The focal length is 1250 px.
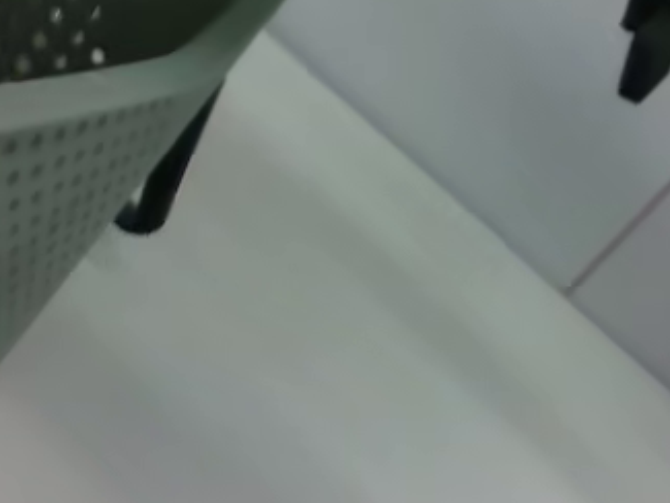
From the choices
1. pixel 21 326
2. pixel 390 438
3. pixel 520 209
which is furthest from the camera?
pixel 520 209

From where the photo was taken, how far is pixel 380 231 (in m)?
0.79

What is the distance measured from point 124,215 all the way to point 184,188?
0.414ft

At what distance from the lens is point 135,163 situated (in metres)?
0.34

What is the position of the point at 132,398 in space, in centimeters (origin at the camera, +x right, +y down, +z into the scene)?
(-7.6, 5.6, 47.0)

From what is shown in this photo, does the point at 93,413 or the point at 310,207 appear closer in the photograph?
the point at 93,413

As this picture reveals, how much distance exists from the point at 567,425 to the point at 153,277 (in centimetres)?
30.3

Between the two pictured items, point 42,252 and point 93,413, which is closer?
point 42,252

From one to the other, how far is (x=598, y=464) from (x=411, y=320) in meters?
0.14

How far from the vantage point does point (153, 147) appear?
1.137 feet

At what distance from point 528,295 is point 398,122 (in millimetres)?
175

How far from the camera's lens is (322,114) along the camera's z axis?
35.37 inches

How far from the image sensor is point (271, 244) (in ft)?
2.17

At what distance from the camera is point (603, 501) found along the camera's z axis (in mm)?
687

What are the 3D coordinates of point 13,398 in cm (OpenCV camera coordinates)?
(-10.9, 5.0, 42.4)

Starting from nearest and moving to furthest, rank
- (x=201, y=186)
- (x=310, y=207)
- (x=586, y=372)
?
(x=201, y=186) → (x=310, y=207) → (x=586, y=372)

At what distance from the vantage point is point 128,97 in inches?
10.32

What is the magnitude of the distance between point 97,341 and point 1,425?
0.08m

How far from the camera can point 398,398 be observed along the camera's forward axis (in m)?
0.62

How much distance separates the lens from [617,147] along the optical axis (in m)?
0.91

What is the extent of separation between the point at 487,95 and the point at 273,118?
0.20 metres

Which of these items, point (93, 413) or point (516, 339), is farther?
point (516, 339)

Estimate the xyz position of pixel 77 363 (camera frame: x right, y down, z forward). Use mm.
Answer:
(-96, 42, 463)
